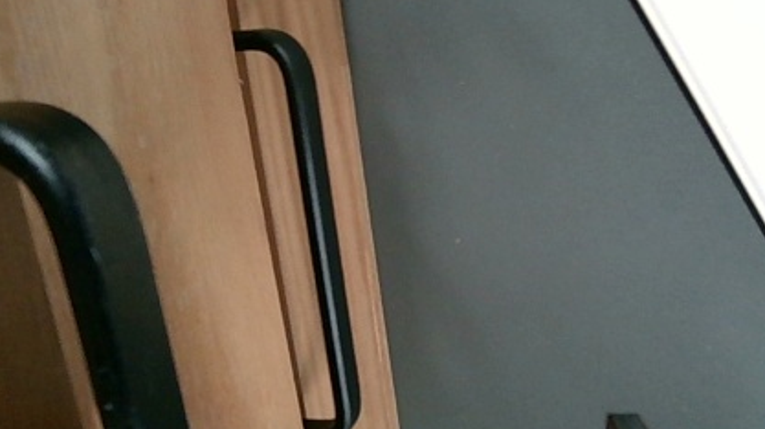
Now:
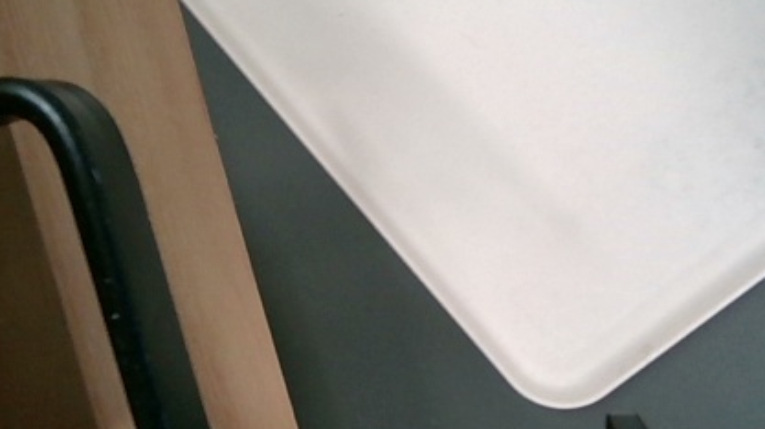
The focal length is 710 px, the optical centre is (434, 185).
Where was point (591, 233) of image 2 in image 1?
out of view
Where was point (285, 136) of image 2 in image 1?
[621, 10]
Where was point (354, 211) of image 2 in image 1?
[686, 112]
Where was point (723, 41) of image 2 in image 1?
out of view
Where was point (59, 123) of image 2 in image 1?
moved
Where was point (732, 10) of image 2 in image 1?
out of view
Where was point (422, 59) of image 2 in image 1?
out of view
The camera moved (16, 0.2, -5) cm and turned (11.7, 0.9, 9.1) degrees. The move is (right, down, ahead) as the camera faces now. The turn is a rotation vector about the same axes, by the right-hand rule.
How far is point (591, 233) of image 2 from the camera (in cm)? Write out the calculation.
Same point in image 1: out of view, so can't triangulate
Depth ≈ 37.0 cm
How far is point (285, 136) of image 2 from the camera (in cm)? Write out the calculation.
Same point in image 1: (621, 10)
Lens distortion: small
Without the rotation = (621, 10) rotated by (-11.7, -0.9, -9.1) degrees = (586, 133)
Shift in x = 586 - 285 = 301 px
Pixels from centre = 586 - 434 = 152 px
Depth = (focal length · move right - pixels from centre · move ahead) / shift = (710 · 16 - 152 · (-5)) / 301 = (11360 - (-760)) / 301 = 12120 / 301 = 40.3 cm
